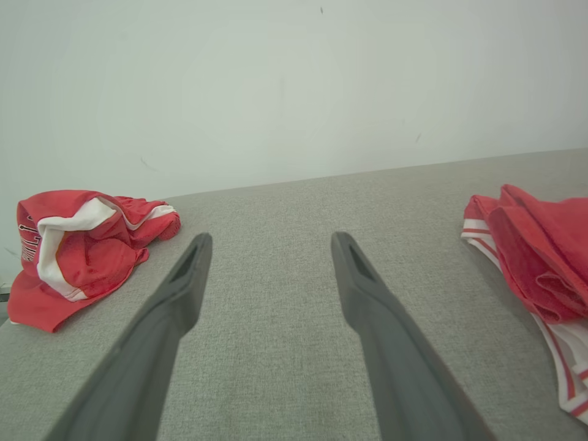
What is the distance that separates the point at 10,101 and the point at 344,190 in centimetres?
71.5

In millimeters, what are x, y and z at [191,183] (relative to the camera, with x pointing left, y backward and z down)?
(234, -663, -84)

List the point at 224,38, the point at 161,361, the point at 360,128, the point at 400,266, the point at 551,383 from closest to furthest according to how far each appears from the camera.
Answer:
the point at 161,361 → the point at 551,383 → the point at 400,266 → the point at 224,38 → the point at 360,128

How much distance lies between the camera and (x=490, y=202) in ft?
0.912

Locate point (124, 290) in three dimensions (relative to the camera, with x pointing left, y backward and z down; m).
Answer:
(0.177, -0.293, 0.073)

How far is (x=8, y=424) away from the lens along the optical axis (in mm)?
186

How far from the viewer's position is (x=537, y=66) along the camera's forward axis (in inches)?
23.21

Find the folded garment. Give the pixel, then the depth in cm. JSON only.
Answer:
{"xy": [579, 258], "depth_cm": 20.0}

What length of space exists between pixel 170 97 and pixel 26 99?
1.028 ft

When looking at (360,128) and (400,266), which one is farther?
(360,128)

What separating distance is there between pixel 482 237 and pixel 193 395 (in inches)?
10.67

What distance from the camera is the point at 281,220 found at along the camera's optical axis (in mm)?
367

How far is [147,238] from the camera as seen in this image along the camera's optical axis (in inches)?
13.65

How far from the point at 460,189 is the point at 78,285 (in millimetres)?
444

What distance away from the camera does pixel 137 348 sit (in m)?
0.063

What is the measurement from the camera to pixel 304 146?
25.08 inches

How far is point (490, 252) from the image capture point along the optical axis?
26.8 cm

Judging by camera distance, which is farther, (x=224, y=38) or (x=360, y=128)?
(x=360, y=128)
